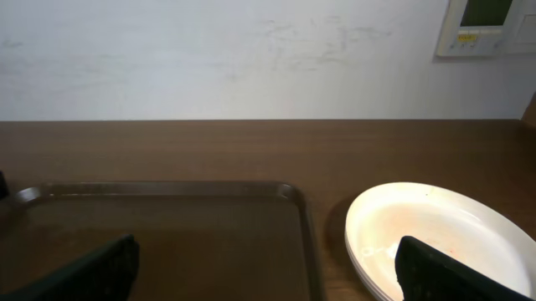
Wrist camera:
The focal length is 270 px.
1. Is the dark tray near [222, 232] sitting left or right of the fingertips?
Left, as far as I can tell.
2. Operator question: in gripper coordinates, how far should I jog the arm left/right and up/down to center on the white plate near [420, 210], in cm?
Shift 18.8 cm to the right and 13.4 cm down.
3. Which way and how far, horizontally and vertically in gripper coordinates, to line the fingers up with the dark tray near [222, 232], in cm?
To line the gripper up with the dark tray near [222, 232] in its own frame, it should move 5.2 cm to the left and 15.3 cm down.
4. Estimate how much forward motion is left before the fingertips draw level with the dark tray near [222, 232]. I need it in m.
0.180 m in the pointing direction.
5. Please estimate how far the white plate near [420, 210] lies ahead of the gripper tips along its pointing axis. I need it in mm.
200 mm more.
